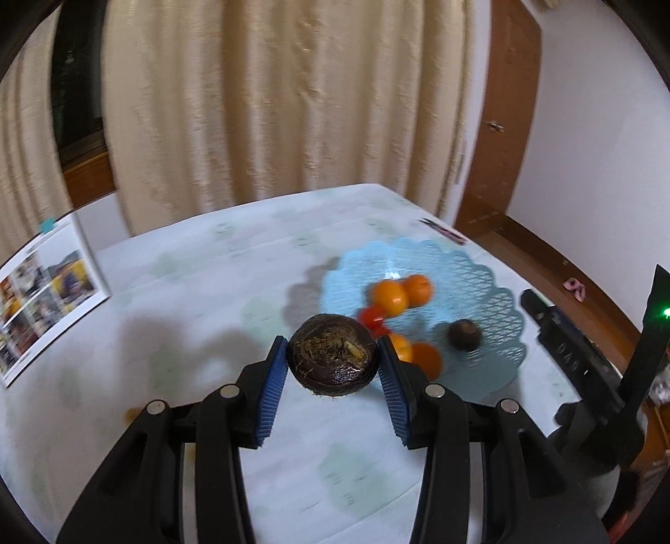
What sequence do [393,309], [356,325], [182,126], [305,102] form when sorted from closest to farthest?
[356,325] < [393,309] < [182,126] < [305,102]

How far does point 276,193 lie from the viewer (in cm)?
67.0

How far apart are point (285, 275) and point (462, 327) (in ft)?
0.73

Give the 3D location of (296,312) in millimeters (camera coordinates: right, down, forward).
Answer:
(-41, 41, 286)

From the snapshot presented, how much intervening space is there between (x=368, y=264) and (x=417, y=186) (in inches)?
29.81

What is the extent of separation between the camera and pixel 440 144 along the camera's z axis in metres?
0.81

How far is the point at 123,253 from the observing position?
12.81 inches

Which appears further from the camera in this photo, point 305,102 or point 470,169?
point 470,169

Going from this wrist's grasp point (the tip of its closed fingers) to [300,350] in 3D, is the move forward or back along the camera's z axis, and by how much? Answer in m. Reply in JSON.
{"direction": "back", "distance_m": 0.024}

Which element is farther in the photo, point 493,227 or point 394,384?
point 493,227

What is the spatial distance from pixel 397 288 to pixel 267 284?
6.23 inches

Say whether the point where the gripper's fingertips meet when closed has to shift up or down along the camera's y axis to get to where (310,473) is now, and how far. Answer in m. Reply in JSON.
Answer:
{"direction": "down", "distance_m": 0.120}

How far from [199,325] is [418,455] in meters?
0.26

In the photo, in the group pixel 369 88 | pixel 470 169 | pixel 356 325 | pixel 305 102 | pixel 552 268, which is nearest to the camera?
pixel 356 325

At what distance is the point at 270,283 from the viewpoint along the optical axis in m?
0.32

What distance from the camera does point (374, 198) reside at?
1.744 ft

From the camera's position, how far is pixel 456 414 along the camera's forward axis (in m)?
0.06

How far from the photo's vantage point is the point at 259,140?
1.721ft

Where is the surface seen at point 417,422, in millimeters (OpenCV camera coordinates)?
(25, 43, 65)

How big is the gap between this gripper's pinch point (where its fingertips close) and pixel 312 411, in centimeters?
10.9

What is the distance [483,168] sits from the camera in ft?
4.50

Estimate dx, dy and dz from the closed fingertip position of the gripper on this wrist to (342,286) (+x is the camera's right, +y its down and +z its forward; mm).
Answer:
(11, -24, 139)

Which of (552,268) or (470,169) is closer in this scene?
(470,169)

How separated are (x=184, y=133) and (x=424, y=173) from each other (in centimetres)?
81.1

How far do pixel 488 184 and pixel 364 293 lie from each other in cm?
179.5

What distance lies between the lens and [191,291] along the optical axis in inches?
11.70

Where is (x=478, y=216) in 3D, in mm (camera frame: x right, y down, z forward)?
(1132, -461, 1724)
